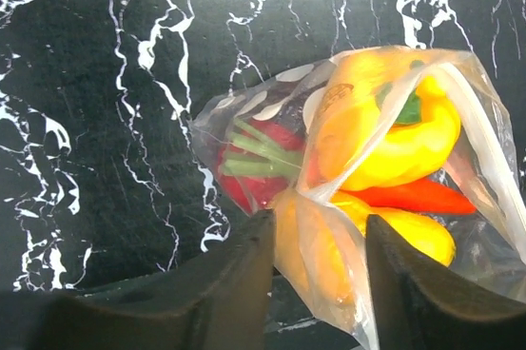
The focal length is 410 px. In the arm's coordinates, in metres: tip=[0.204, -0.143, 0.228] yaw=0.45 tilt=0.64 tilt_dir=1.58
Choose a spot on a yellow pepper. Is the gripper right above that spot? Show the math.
Yellow pepper: pixel (411, 152)
Spot straight below the gripper: (305, 203)
Error right in the picture ≈ 0.058 m
Error up in the picture ≈ 0.011 m
Picture right, in the arm's axes = (cos(yaw), sin(yaw)) = (cos(0.45), sin(0.45)) = (0.900, 0.435)
Picture up, in the arm's axes = (-sin(yaw), cos(yaw)) = (-0.435, 0.900)
Move = error right × picture right + error up × picture up = 0.058 × (0.900, 0.435) + 0.011 × (-0.435, 0.900) = (0.047, 0.035) m
Target = tip + move = (0.204, -0.143) + (0.047, 0.035) = (0.251, -0.108) m
Length of the move = √(0.047² + 0.035²) = 0.059 m
Lined up (within 0.02 m)? 0.059 ≥ 0.02, so no
